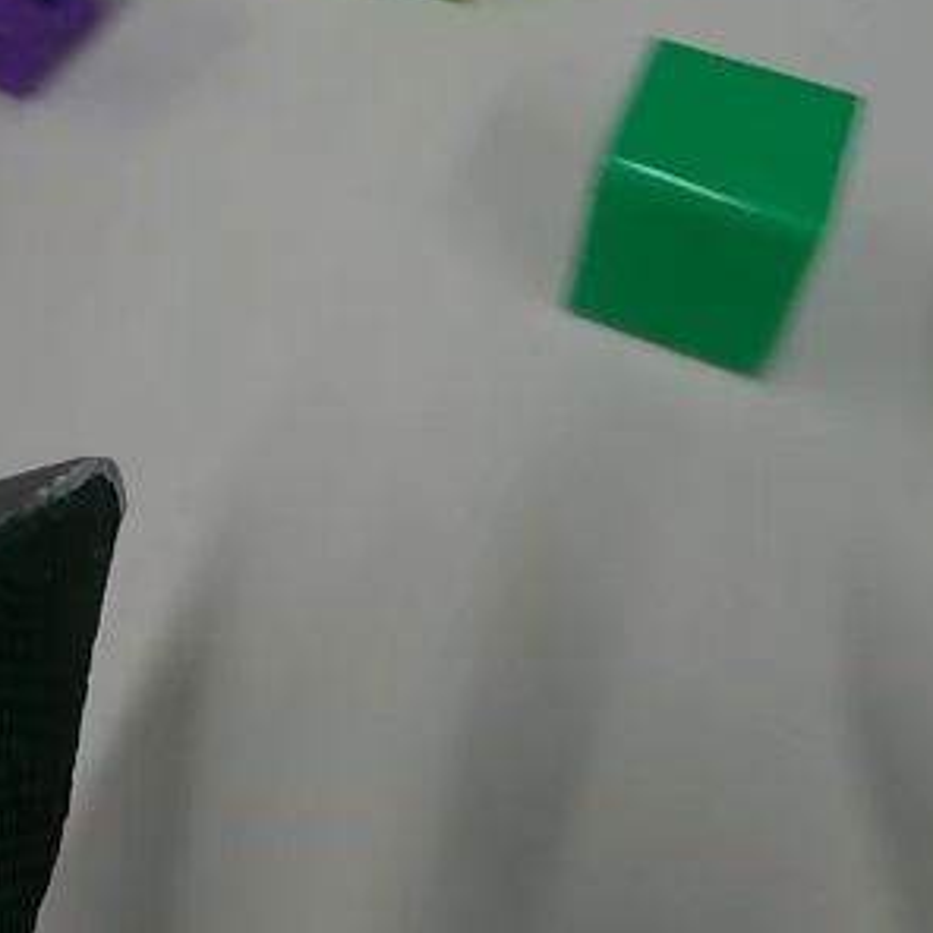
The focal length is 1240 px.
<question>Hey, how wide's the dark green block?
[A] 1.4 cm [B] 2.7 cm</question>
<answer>B</answer>
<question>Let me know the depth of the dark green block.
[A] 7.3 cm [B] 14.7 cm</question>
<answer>B</answer>
